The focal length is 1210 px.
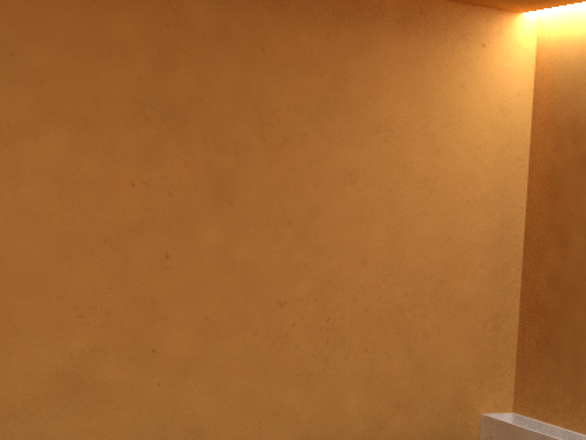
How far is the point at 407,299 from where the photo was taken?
7.47 meters

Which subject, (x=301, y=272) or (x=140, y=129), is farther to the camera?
(x=301, y=272)

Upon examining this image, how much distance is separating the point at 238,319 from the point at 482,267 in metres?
1.69

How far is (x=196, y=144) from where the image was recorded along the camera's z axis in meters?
6.86

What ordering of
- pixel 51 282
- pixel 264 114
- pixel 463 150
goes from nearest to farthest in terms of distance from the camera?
1. pixel 51 282
2. pixel 264 114
3. pixel 463 150

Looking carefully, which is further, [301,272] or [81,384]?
[301,272]

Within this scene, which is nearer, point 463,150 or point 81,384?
point 81,384

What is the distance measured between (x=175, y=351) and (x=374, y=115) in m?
1.84

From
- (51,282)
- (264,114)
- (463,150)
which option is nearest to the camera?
(51,282)

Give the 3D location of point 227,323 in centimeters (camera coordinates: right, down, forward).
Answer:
(-37, 59, 698)

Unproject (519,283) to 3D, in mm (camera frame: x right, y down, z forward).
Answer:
(1479, 415, 7811)

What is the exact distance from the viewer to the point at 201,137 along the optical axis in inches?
270

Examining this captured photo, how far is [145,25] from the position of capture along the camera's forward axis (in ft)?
22.0

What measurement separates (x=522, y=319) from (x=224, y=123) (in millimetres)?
2376

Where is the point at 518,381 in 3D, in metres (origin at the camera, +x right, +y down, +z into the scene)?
(1.47, 1.06, 7.79)

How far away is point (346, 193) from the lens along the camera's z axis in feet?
23.8

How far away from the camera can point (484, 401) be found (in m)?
7.73

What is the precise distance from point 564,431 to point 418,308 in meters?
1.17

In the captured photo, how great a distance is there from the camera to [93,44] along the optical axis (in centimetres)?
660

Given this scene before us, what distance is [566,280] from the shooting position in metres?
7.38

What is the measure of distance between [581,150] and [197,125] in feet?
7.67

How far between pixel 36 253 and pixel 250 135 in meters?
1.36

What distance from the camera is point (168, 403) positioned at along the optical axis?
6.86 m
